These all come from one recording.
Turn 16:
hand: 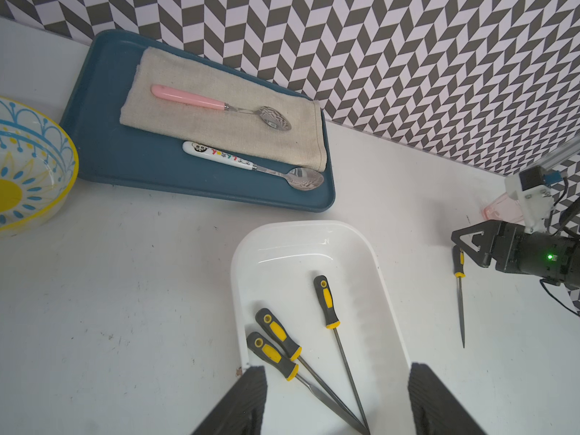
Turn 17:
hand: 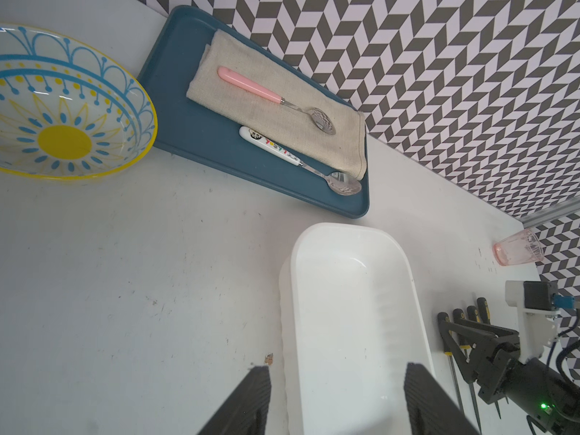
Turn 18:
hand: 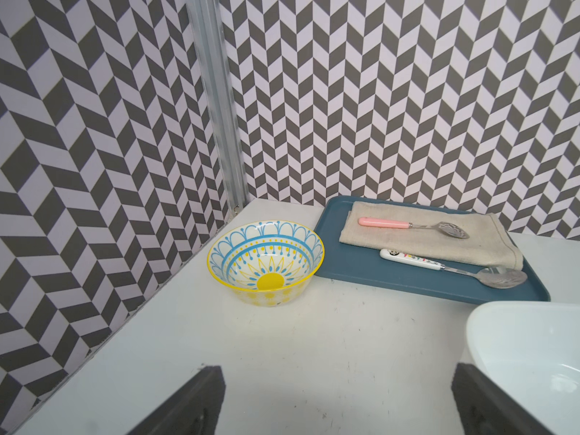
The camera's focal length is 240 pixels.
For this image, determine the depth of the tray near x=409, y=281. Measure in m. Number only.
0.283
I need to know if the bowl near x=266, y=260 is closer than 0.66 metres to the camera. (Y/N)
Y.
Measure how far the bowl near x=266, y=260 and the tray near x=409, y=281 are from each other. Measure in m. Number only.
0.185
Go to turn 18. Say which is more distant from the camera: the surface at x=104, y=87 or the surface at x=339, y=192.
surface at x=339, y=192
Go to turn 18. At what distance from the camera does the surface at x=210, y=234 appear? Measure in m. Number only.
0.508
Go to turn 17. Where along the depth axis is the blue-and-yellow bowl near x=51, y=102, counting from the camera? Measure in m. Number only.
0.250
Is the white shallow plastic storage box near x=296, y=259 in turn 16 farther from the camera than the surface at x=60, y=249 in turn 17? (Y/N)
Y.
